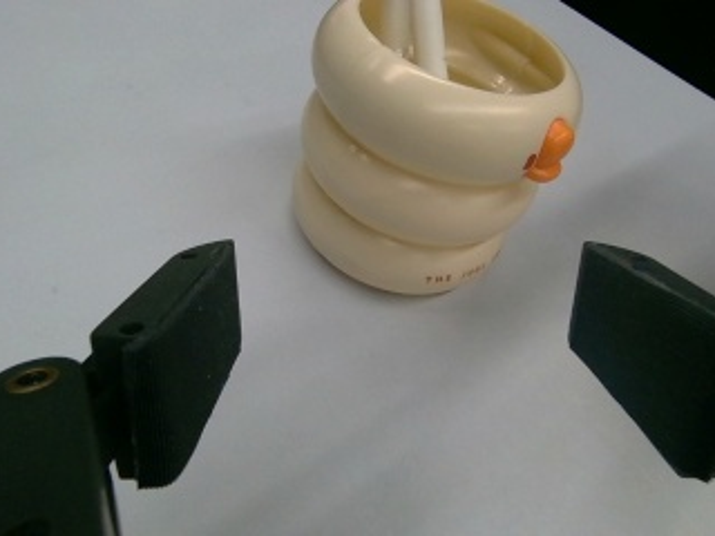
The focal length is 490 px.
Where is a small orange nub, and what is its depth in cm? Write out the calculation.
Location: (544, 166)
Edges: (535, 179), (569, 127)
Size in pixels = √((569 - 535)² + (179 - 127)²) = 62 px
Real size ≈ 2.0 cm
Depth = focal length × real size / size in pixels = 490 × 2.0 / 62 = 15.8 cm
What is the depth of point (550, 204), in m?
0.291
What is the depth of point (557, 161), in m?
0.166
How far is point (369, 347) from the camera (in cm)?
19.8
